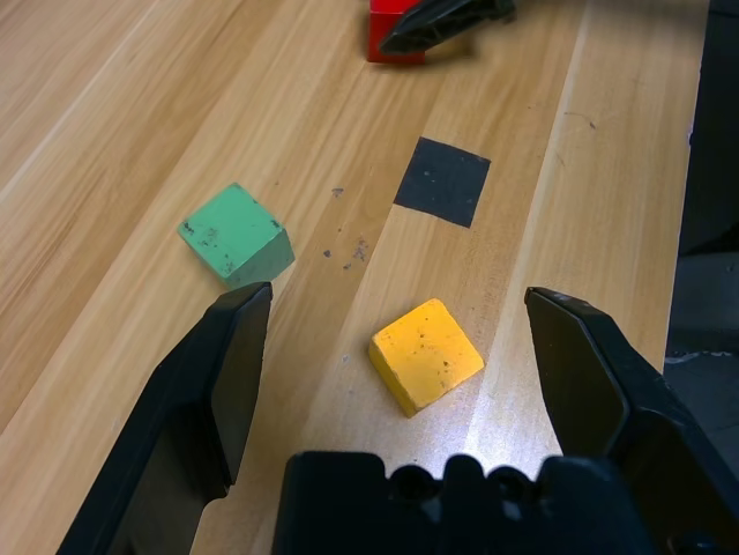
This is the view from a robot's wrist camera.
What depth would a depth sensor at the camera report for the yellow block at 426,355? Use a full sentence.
The yellow block at 426,355 appears at a camera distance of 209 mm.
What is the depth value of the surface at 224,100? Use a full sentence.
The camera is separated from the surface at 224,100 by 308 mm.
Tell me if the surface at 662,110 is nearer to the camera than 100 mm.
no
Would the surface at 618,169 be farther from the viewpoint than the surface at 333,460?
yes
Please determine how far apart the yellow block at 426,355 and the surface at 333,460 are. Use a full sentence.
A string stretched from the yellow block at 426,355 to the surface at 333,460 would measure 149 mm.
